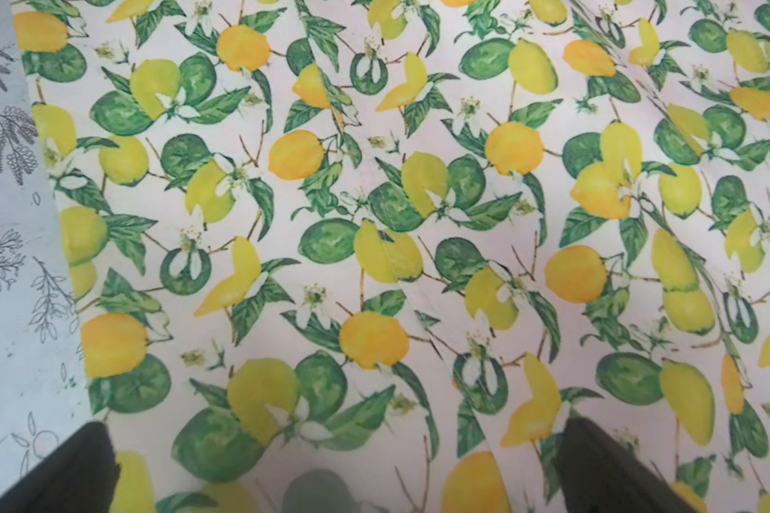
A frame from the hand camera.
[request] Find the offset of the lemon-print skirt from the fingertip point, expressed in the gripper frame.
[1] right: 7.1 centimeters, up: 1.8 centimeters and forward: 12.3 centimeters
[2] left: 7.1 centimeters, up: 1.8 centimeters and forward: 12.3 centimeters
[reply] 1
